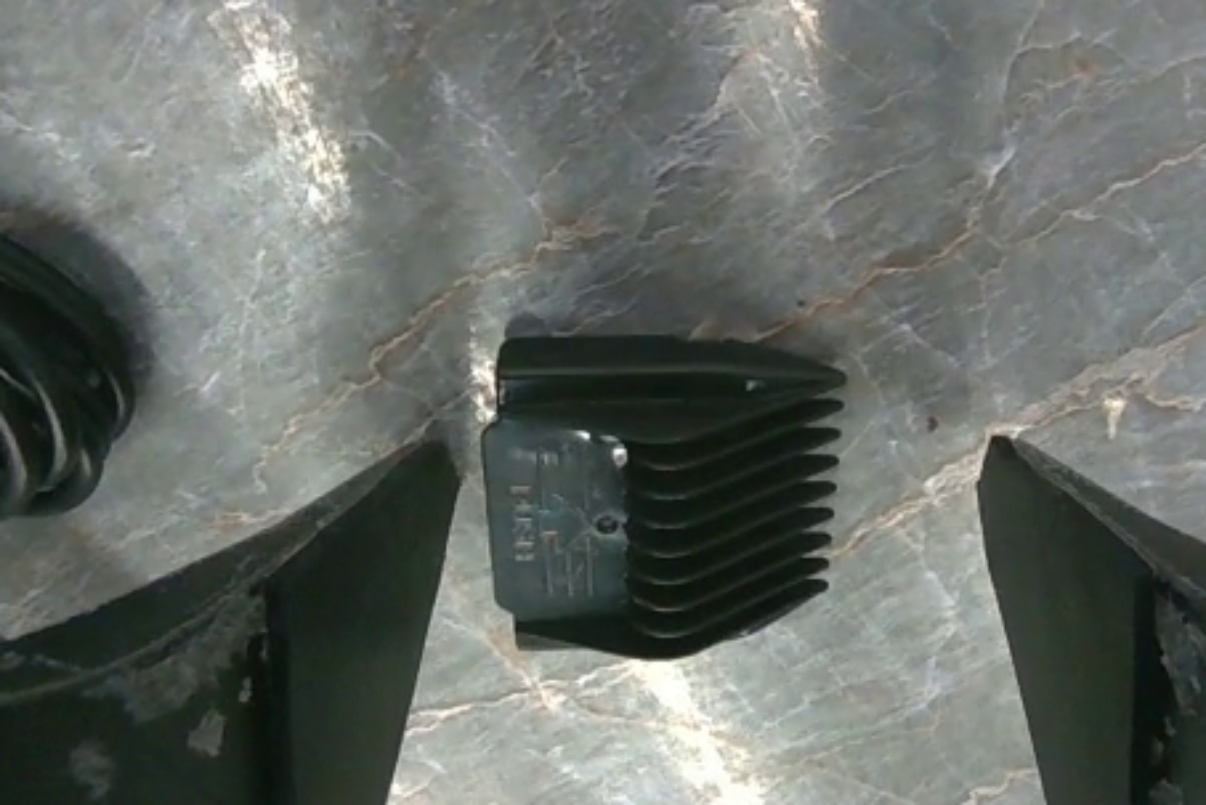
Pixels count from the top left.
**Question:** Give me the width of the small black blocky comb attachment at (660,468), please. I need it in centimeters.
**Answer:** 5.2cm

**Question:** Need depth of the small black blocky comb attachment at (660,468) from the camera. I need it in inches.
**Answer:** 5.4in

